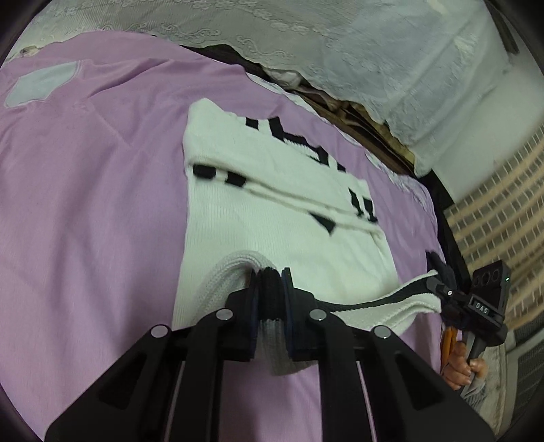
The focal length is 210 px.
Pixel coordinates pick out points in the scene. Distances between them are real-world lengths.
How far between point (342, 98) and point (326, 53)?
161mm

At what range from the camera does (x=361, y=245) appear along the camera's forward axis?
0.964 ft

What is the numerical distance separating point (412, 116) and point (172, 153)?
782 millimetres

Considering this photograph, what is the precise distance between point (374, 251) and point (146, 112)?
39.1 centimetres

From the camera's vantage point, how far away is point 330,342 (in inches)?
2.39

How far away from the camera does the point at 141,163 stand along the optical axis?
0.173m

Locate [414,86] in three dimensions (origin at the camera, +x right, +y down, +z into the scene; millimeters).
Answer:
(483, -457, 461)

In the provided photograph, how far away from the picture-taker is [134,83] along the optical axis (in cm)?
20.6

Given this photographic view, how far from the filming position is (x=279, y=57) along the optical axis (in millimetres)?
462

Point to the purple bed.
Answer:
(85, 190)

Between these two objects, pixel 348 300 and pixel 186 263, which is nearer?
pixel 186 263

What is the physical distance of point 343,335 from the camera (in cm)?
6.4

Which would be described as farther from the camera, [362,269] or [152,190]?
[362,269]

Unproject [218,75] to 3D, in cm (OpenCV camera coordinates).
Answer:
(-10.8, -30.6, 34.7)

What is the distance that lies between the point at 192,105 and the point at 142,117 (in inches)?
2.97

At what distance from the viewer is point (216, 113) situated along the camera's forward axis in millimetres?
260

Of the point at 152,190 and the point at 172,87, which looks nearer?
the point at 152,190

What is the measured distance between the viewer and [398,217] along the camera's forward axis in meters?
0.464
